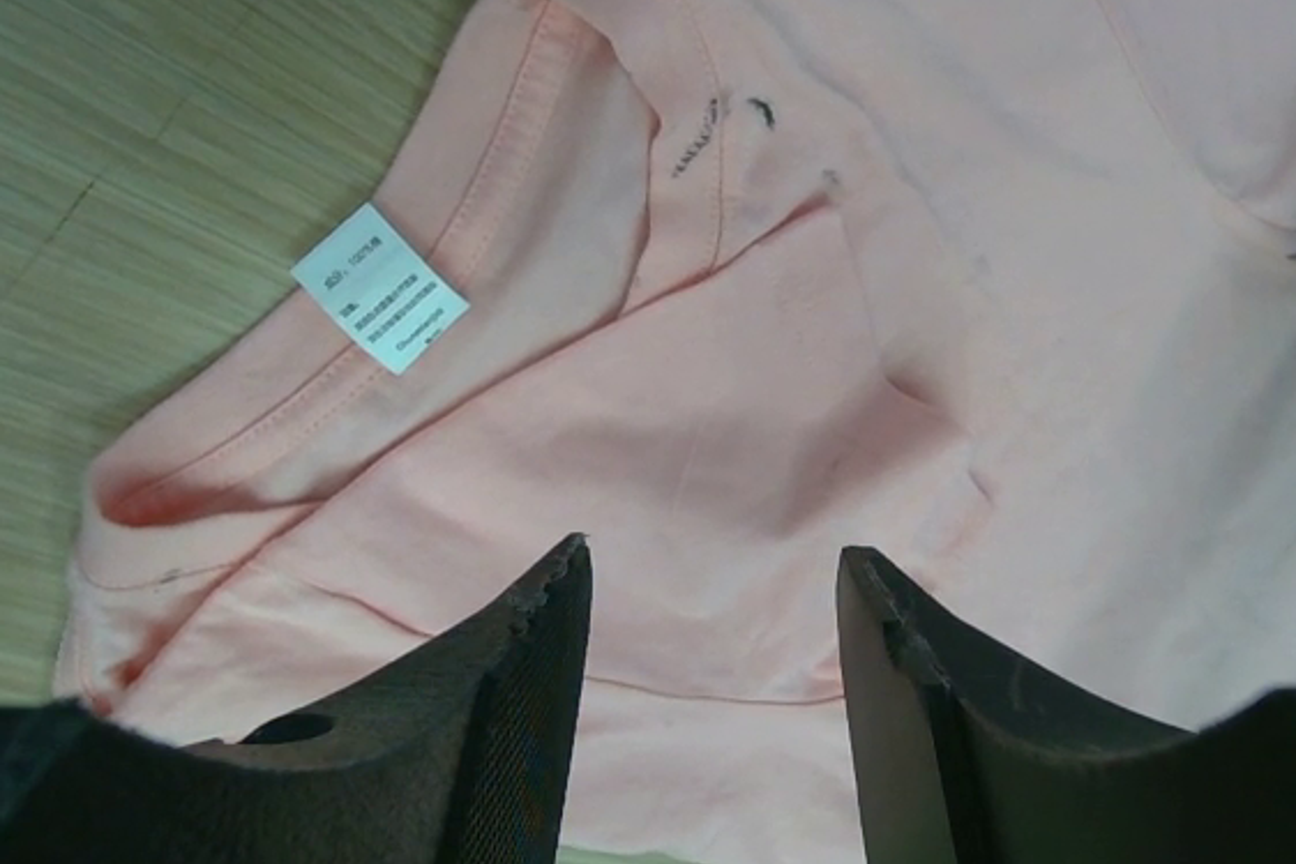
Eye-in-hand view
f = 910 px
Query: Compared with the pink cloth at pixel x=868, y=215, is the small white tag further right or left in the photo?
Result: Left.
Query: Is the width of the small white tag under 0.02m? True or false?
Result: False.
